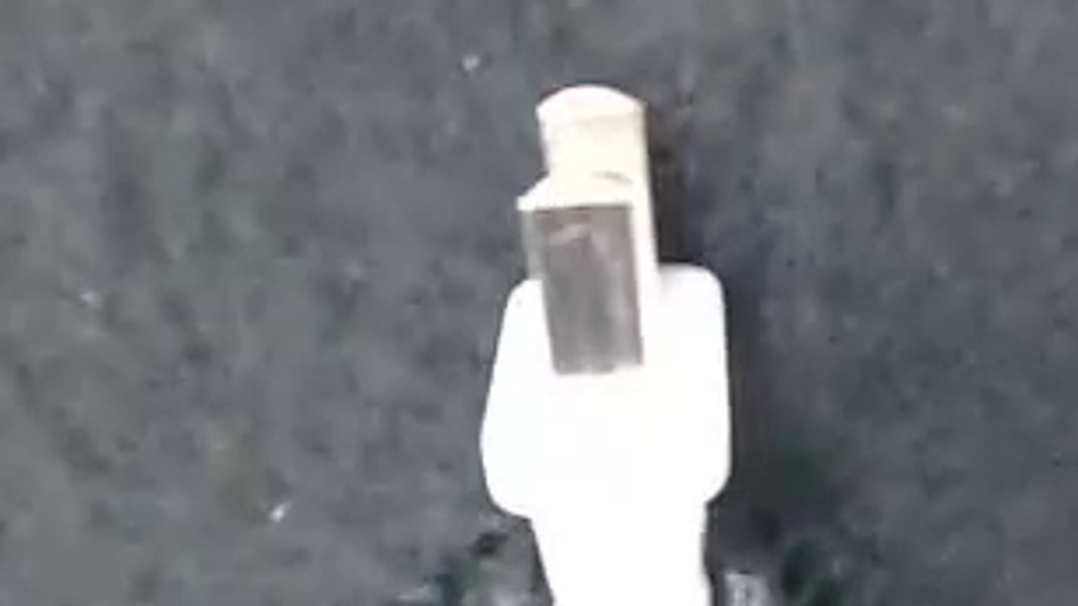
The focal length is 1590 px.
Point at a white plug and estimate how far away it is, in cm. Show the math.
Position in the image: (607, 397)
Opposite edges: (484, 451), (729, 451)
Span in the image = 729 - 484 = 245 px
Real span ≈ 1.5 cm
Distance from the camera = focal length × real span / span in the image = 1590 × 1.5 / 245 = 9.7 cm
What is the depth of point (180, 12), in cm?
10.0
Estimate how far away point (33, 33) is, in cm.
10.1
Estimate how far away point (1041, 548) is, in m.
0.114
